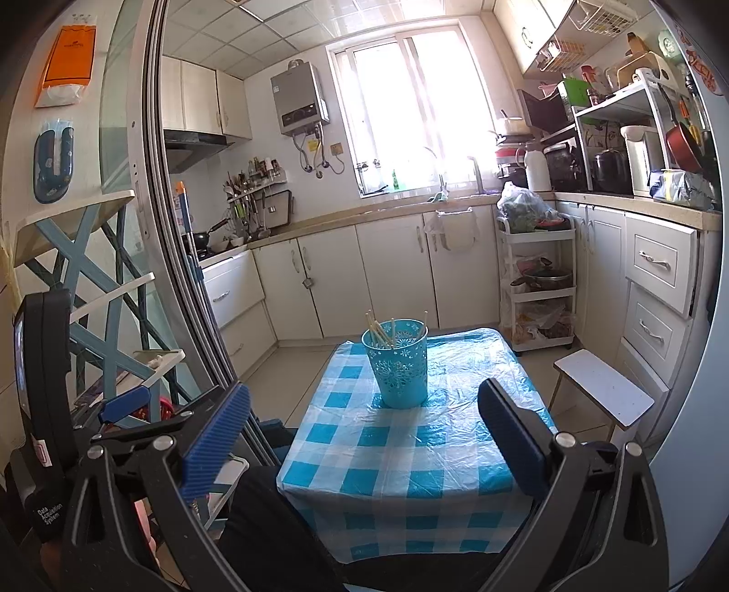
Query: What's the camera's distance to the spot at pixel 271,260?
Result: 1689 mm.
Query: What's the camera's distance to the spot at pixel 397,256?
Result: 1495 mm.
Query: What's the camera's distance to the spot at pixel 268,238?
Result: 1644 mm.
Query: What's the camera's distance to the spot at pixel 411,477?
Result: 388 mm.
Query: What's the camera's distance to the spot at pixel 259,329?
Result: 1753 mm.
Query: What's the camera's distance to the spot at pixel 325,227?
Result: 1540 mm.
